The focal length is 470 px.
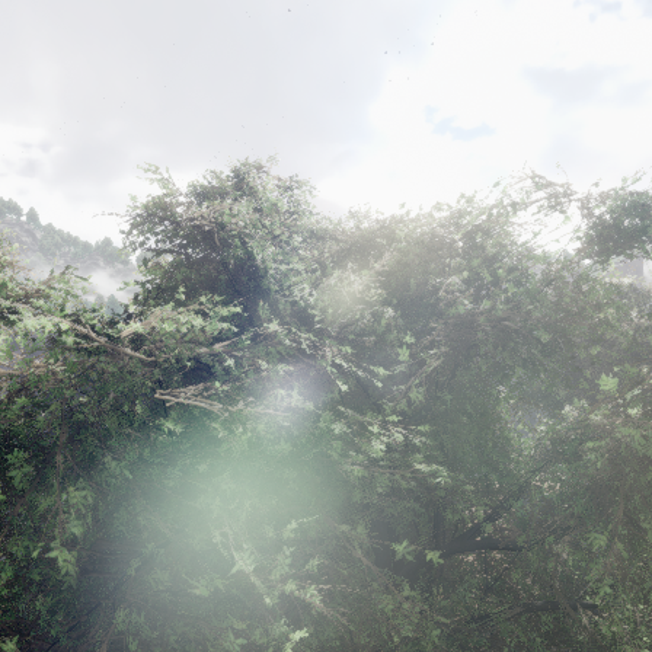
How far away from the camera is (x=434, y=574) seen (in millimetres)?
3765

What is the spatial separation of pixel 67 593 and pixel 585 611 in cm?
392

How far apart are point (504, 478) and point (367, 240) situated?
3.91m

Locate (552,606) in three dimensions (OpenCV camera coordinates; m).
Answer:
(1.82, 2.26, 3.70)

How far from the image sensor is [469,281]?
4.53 m

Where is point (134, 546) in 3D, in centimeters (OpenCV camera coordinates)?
(-76, 88, 182)

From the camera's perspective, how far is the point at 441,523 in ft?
13.4

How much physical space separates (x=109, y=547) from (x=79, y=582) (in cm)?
27

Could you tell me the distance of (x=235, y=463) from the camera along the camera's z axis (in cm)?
183

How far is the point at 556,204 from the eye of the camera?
3692 mm

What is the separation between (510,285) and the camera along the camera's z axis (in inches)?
135

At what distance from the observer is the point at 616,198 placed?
316 centimetres

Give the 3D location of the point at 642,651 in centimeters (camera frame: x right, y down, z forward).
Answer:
(230, 236, 334)

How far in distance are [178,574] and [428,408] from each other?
2639 mm

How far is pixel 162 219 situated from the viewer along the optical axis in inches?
160

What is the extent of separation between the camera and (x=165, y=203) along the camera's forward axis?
4129 millimetres
